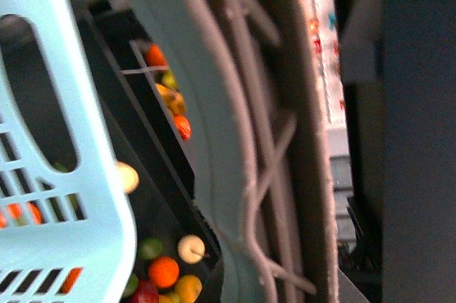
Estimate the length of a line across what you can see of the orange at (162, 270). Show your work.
Actual span ≈ 8.4 cm
Edge pixels: (153, 261), (175, 283)
Span in pixels = √((175 − 153)² + (283 − 261)²) = 31 px
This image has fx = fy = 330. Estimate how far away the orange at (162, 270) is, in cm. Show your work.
Distance = focal length × actual span / span in pixels = 330 × 8.4 / 31 = 89.4 cm
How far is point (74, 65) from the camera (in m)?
0.21
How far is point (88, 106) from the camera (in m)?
0.22
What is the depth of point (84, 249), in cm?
24.8
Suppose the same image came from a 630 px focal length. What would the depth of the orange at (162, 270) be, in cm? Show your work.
Distance = focal length × actual span / span in pixels = 630 × 8.4 / 31 = 170.7 cm
